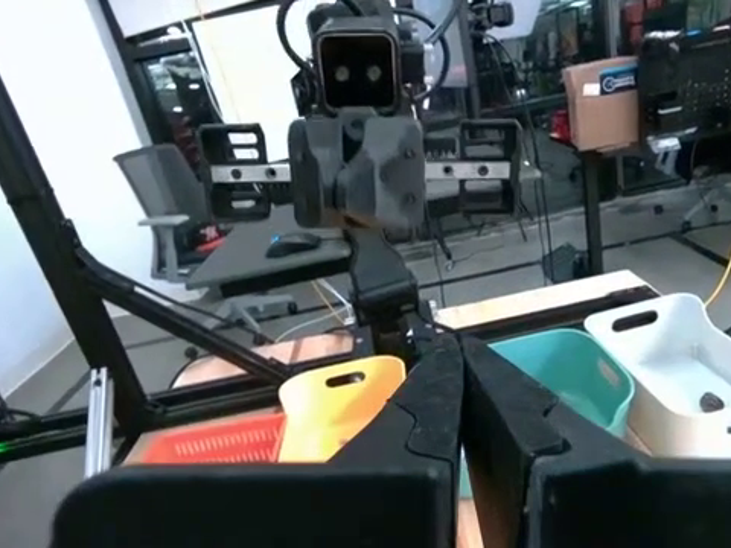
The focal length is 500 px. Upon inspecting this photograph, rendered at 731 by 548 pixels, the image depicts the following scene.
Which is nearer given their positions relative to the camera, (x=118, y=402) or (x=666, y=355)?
(x=666, y=355)

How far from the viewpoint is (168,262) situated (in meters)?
2.708

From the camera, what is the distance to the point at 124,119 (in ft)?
10.886

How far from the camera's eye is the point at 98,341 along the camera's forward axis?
64.9 cm

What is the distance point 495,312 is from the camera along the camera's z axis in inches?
29.92

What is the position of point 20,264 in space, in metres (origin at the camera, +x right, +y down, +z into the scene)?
(-1.915, -0.055, 2.961)

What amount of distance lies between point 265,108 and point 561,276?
2002mm

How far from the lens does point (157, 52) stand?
10.761ft

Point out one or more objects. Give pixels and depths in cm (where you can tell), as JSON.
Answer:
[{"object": "dark trinket", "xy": [705, 402]}, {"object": "whitish-grey tray", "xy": [713, 366], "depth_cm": 50.1}]

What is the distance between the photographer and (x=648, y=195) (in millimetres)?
3391

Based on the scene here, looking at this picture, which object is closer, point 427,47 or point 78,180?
point 427,47

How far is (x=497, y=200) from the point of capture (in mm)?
283

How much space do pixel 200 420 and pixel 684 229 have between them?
3.071 meters

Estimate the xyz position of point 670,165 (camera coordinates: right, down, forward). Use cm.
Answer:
(143.9, -51.4, 218.0)

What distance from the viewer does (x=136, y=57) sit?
3319 millimetres

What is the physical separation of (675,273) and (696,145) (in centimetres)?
65.7

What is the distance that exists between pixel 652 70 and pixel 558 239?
1398 mm

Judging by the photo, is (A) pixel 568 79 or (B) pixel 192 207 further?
(B) pixel 192 207
